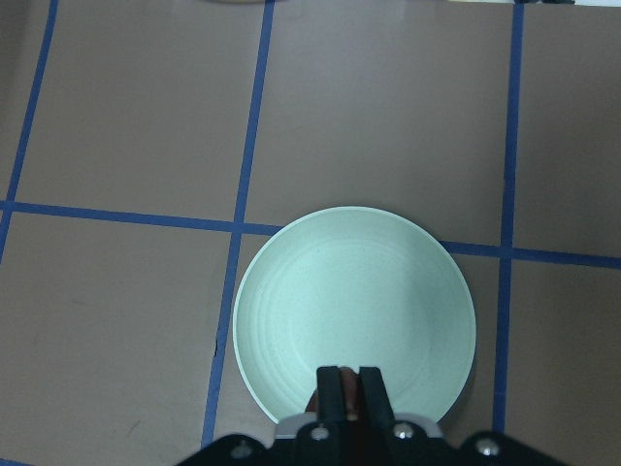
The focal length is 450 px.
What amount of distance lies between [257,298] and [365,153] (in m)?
0.165

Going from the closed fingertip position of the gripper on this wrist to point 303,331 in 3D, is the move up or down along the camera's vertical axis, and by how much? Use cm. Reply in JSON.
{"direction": "down", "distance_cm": 2.9}

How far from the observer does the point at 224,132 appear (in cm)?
43.7

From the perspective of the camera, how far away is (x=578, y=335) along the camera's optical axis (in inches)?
14.62

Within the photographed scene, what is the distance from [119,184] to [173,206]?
0.060 m

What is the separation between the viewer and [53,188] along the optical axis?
1.473 ft

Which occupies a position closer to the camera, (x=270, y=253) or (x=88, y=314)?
(x=270, y=253)

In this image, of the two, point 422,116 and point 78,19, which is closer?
point 422,116

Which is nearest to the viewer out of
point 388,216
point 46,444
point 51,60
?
point 388,216

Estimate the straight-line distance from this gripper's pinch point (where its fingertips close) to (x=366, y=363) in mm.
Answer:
232

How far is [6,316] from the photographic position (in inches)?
17.02

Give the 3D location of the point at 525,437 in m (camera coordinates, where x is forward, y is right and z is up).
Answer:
(0.363, 0.171, -0.167)

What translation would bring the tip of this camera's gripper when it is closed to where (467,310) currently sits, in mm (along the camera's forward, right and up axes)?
(205, 112, -5)

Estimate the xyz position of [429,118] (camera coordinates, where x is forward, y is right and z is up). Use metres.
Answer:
(0.416, 0.106, 0.105)

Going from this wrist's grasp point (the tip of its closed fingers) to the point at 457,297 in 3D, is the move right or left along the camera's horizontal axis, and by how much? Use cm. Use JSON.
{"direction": "right", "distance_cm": 10.6}

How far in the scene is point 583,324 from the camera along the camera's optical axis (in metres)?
0.372

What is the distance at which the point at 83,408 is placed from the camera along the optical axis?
16.09 inches

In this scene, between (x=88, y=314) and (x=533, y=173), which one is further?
(x=88, y=314)

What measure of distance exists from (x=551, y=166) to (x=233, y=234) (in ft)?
0.960

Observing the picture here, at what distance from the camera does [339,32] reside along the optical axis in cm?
44.0

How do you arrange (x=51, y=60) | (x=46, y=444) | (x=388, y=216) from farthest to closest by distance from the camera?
1. (x=51, y=60)
2. (x=46, y=444)
3. (x=388, y=216)

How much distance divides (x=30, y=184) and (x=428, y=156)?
0.394 metres

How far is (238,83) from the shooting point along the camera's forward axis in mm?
444

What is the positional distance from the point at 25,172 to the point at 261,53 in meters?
0.268

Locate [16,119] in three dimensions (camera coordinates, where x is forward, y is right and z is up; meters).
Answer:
(0.467, -0.311, 0.117)

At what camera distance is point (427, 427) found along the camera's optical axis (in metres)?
0.119

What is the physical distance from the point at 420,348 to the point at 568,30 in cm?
32.2
